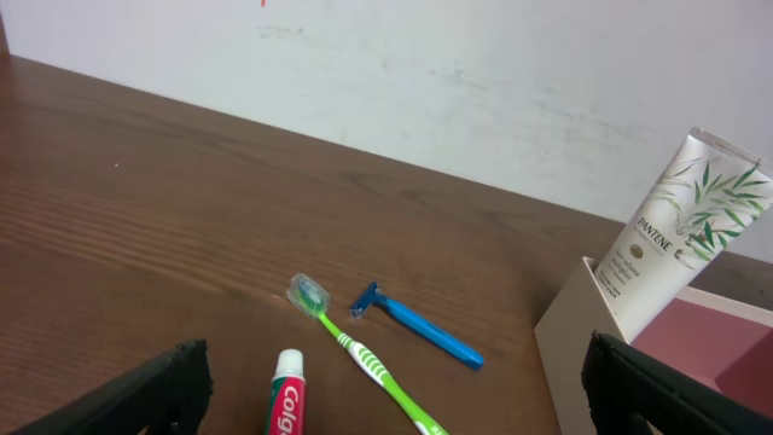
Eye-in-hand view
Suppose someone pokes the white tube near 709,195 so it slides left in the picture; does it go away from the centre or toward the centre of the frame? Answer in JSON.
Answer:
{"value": "toward the centre"}
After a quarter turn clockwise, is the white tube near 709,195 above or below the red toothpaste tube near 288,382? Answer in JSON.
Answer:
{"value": "below"}
